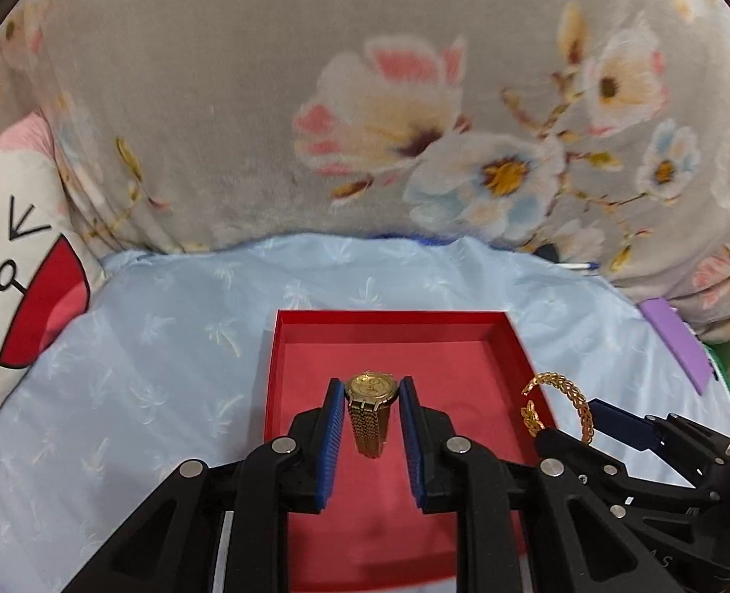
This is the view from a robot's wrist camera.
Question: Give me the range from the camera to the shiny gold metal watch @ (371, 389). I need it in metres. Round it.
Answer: approx. 0.12 m

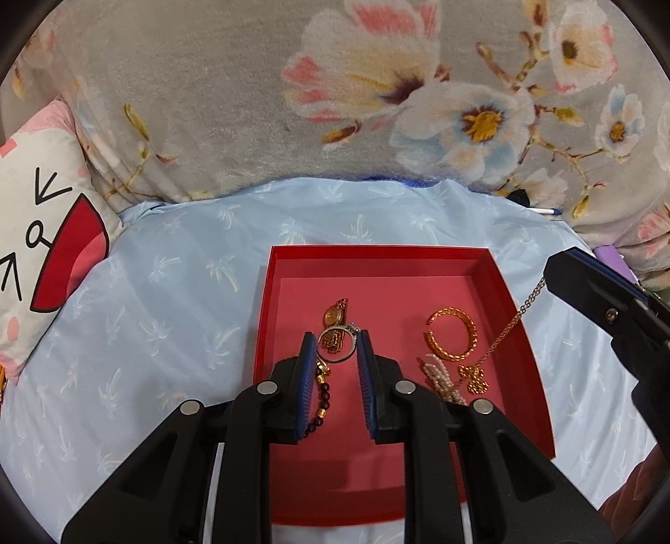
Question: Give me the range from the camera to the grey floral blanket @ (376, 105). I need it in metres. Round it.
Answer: approx. 0.27 m

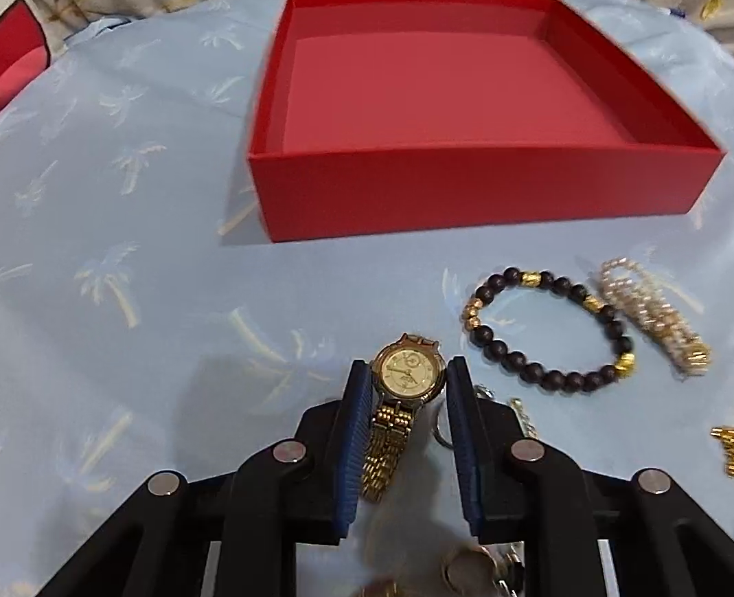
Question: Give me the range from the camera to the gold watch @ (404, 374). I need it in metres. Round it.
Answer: approx. 0.13 m

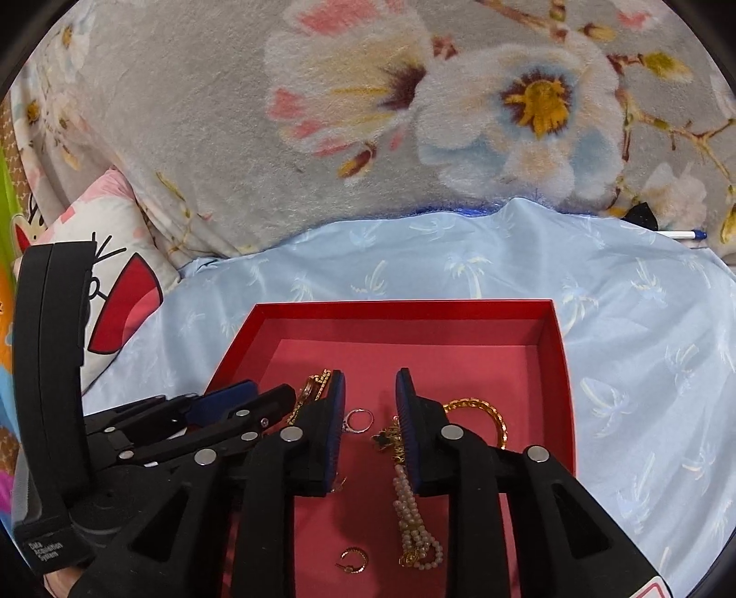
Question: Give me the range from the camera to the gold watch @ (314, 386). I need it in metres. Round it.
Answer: approx. 0.21 m

